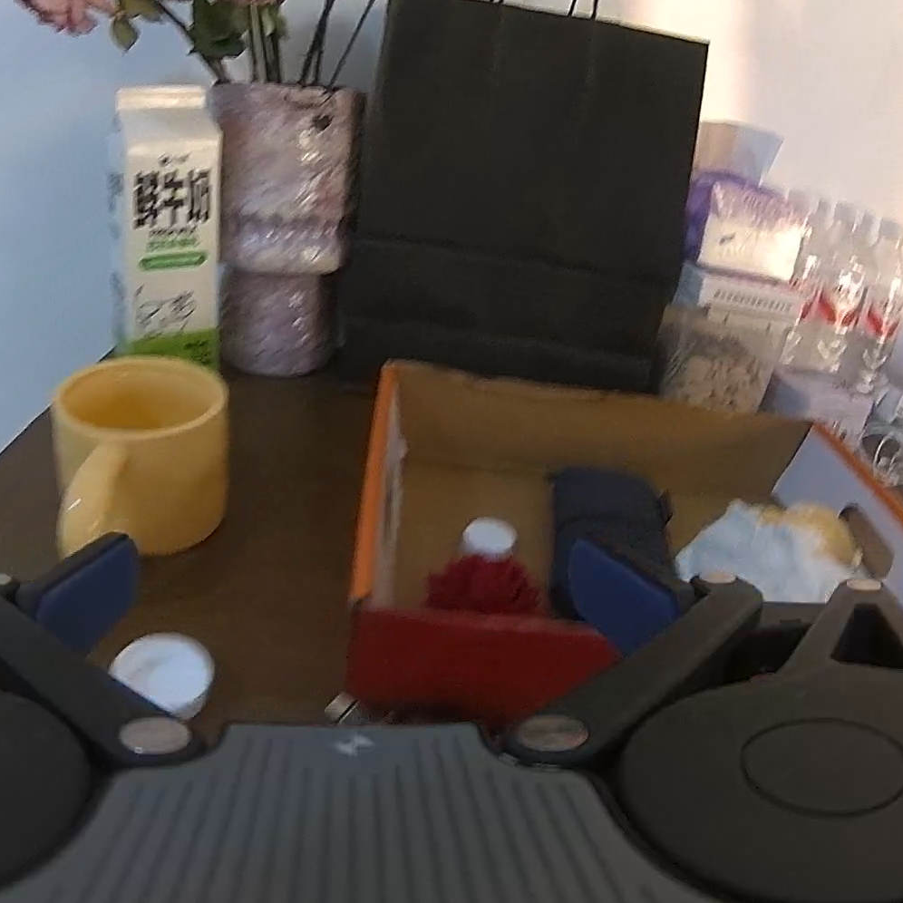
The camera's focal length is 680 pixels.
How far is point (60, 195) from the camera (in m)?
0.651
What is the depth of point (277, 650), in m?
0.295
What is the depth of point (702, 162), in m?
0.529
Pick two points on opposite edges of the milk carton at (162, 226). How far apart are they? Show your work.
Physical size ≈ 8.1 cm
Endpoints: (111, 226), (218, 226)
Size in the image = 218 − 111 = 107 px
